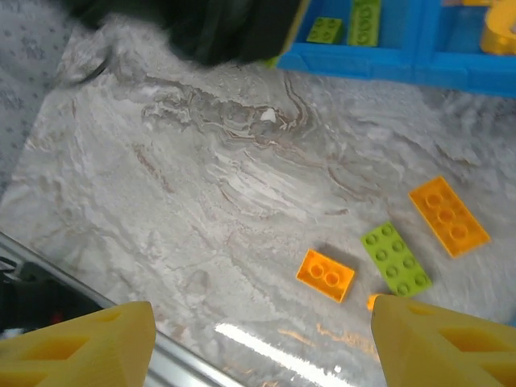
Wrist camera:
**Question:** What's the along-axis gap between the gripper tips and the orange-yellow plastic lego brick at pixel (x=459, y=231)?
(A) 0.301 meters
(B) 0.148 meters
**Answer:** (B)

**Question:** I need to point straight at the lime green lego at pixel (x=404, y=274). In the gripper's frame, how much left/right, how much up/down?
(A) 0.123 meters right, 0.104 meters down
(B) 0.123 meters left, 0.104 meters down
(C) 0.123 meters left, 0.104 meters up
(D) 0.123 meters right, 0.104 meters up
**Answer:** (A)

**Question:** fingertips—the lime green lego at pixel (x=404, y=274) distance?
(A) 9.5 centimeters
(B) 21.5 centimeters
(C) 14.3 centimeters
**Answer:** (B)

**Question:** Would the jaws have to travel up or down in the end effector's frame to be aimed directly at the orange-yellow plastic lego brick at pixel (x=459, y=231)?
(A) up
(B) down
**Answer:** (B)

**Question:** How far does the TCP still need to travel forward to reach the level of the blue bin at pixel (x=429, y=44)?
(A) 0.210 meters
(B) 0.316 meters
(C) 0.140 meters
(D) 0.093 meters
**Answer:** (A)

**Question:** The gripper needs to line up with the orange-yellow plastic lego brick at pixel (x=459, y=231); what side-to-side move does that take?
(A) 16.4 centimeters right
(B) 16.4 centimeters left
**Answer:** (A)

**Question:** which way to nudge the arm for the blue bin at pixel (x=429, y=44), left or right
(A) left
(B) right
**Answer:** (B)

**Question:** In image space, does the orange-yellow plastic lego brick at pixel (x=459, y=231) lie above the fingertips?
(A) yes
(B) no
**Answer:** (A)

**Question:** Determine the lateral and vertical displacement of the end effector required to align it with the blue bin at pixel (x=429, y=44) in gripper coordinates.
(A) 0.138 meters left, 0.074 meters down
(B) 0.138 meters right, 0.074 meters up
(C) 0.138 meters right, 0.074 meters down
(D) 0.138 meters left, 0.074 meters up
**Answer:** (B)

